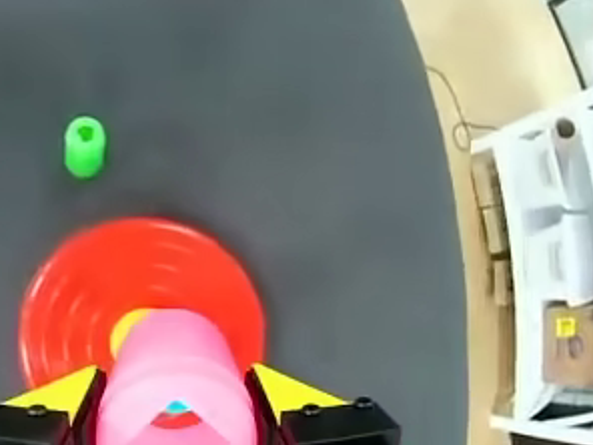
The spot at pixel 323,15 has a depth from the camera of 403mm.
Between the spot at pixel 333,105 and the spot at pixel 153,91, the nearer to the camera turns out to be the spot at pixel 153,91.
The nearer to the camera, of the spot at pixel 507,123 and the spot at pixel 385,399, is the spot at pixel 385,399.
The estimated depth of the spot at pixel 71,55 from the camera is 279mm.
